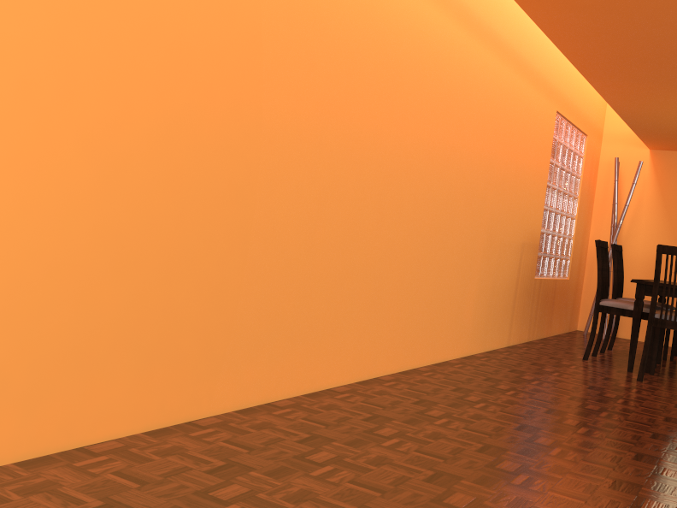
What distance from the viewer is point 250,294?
8.38 ft

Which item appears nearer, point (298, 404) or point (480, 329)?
point (298, 404)

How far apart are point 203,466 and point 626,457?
1499mm

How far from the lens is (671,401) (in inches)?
152

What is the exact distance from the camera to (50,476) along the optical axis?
5.82ft

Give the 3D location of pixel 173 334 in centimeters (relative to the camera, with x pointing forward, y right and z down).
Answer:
(225, -49, 24)

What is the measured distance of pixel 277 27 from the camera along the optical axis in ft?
8.14

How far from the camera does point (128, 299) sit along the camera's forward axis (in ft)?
6.82

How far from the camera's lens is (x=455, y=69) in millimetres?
3798

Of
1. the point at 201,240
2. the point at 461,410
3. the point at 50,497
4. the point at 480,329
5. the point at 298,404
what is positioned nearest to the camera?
the point at 50,497

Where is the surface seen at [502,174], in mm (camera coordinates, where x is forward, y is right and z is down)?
(4629, 1006, -491)

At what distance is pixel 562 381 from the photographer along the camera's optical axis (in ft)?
13.2

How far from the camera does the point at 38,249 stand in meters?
1.80

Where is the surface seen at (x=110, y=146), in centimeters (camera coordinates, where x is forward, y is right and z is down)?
(195, -59, -28)

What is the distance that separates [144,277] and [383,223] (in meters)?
1.44

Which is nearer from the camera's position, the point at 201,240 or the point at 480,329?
the point at 201,240

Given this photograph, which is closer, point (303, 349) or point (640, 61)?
point (303, 349)

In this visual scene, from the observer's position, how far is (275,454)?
215cm

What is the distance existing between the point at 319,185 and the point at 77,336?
3.83 feet

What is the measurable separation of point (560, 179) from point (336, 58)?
3.54 meters

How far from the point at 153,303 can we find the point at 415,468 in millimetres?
885

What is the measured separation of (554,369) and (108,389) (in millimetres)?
3049

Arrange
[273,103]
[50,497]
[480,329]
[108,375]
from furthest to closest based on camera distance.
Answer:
[480,329], [273,103], [108,375], [50,497]
